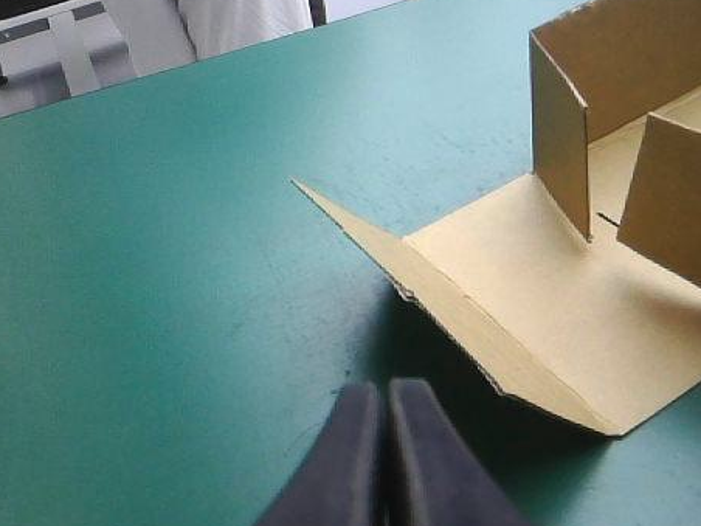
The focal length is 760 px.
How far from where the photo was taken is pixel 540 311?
40.2 cm

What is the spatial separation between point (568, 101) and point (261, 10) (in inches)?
39.12

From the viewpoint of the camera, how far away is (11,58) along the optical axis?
322.7cm

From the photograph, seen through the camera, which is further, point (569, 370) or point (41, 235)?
point (41, 235)

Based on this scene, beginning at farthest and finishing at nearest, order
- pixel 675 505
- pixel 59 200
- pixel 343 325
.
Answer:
pixel 59 200 > pixel 343 325 > pixel 675 505

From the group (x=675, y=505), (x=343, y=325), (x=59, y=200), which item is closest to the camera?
(x=675, y=505)

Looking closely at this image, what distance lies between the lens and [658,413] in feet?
1.13

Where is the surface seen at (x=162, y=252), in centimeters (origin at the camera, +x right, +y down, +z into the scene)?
(-12.3, -0.7, 50.6)

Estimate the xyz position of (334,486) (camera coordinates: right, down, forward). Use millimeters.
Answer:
(-2, 25, 87)

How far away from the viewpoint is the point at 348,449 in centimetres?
9.5

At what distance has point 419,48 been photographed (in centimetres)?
66.2

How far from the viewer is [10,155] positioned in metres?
0.64

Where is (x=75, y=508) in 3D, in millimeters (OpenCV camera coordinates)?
(-127, 113, 367)

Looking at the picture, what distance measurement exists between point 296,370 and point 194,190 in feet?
0.67

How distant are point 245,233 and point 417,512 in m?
0.43

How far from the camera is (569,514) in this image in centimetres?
31.7

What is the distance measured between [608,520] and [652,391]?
0.229 ft

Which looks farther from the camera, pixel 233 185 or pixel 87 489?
pixel 233 185

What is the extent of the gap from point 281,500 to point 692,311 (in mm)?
350

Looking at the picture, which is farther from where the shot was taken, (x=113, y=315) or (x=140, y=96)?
(x=140, y=96)

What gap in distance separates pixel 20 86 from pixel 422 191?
2.91 metres

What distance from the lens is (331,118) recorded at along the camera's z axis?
596 mm

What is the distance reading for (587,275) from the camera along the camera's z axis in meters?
0.42
